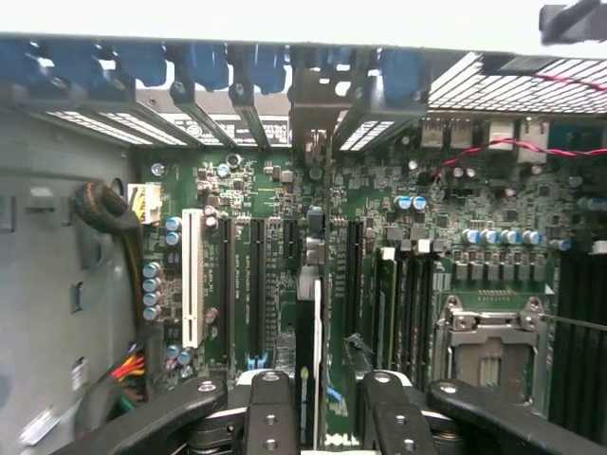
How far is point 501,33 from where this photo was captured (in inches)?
3.49

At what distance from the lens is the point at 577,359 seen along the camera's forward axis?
25.1cm

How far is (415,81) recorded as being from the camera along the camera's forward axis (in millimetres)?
120

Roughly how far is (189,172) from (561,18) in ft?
0.657

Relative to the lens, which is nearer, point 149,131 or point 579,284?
point 149,131

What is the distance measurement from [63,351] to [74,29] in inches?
5.75

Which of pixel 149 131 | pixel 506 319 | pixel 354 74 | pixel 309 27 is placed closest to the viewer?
pixel 309 27

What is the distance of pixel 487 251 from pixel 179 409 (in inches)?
8.65

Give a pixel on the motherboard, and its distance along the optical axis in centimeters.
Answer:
[474, 190], 23.7 centimeters

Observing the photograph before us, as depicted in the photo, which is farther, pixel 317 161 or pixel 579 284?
pixel 579 284

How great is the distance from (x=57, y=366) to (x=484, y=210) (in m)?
0.253

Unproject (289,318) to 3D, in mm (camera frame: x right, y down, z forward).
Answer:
(-9, 57, 245)

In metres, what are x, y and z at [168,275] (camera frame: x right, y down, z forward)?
(-0.087, 0.028, 0.240)

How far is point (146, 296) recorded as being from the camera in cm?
23.4

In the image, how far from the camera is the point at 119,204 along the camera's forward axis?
199mm

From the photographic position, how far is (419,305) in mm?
245

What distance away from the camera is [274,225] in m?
0.241

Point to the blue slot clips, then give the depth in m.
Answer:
[269,68], 0.116 m

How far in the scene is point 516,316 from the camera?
24.4 cm

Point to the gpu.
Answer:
[305, 352]
